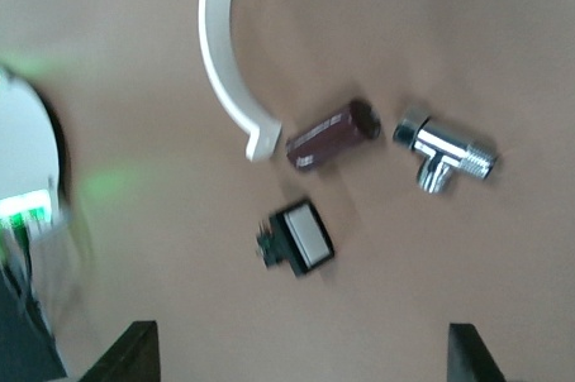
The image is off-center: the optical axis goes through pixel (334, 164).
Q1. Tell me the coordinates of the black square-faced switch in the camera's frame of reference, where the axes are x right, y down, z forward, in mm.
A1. (-27, 52, 347)

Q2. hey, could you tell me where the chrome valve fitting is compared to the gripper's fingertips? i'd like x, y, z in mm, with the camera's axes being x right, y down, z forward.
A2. (73, -71, 113)

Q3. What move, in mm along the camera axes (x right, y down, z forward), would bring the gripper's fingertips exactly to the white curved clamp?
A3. (-75, -169, 199)

